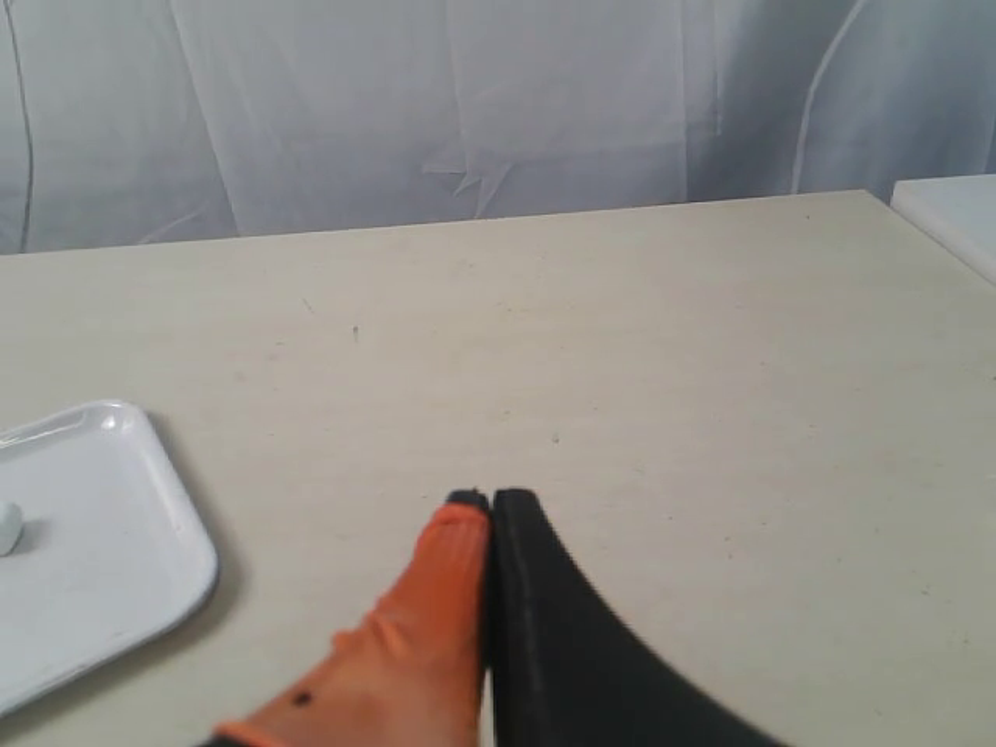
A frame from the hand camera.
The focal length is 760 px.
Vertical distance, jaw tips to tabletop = 18.0 centimeters
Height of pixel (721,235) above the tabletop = 0.0 centimeters
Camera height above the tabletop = 27.0 centimeters
